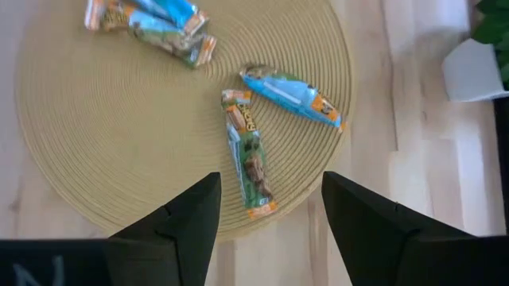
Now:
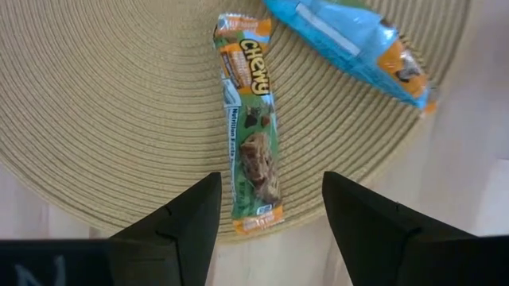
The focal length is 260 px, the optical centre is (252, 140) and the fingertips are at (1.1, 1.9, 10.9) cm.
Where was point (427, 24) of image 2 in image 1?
[332, 83]
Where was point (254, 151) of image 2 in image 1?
[253, 164]
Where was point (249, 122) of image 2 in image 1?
[247, 148]
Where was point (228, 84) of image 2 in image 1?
[231, 128]
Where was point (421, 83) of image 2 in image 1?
[334, 113]
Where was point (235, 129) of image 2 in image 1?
[239, 154]
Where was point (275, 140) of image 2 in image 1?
[264, 156]
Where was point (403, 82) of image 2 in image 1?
[326, 114]
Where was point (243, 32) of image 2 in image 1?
[236, 99]
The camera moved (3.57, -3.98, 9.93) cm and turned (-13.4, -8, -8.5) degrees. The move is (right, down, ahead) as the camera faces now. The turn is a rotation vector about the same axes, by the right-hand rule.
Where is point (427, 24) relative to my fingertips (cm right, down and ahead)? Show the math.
In image 1: (332, 83)
Lens distortion: small
Corrected for the turn = (332, 83) rotated by (13.4, 8, 8.5) degrees = (396, 27)
Shift in x = 396 - 427 = -31 px
Pixels from centre = 396 - 252 = 144 px
Depth = (focal length × move right - pixels from centre × move ahead) / shift = (260 × 3.57 - 144 × 9.93) / (-31) = (928.2 - 1429.92) / (-31) = -501.72 / (-31) = 16.2 cm
Right of the camera ≈ 11.1 cm
Down from the camera ≈ -7.4 cm
From the fingertips = (right, down, depth) - fingertips = (11.1, -7.4, 16.2) - (1.1, 1.9, 10.9) = (10.0, -9.3, 5.3) cm
Would closing now pinch that exact spot? no
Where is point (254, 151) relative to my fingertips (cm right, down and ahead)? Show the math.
In image 1: (253, 164)
Lens distortion: small
Corrected for the turn = (253, 164) rotated by (13.4, 8, 8.5) degrees = (291, 106)
Shift in y = 106 - 151 = -45 px
Pixels from centre = 106 - 140 = -34 px
Depth = (focal length × move down - pixels from centre × move ahead) / shift = (260 × (-3.98) - (-34) × 9.93) / (-45) = (-1034.8 - (-337.62)) / (-45) = -697.18 / (-45) = 15.5 cm
Right of the camera = (x - centre x) × depth / focal length = (254 - 252) × 15.5 / 260 = 0.1 cm
Down from the camera = (y - centre y) × depth / focal length = (151 - 140) × 15.5 / 260 = 0.7 cm
From the fingertips = (right, down, depth) - fingertips = (0.1, 0.7, 15.5) - (1.1, 1.9, 10.9) = (-1.0, -1.2, 4.6) cm
Would closing now pinch that exact spot? no
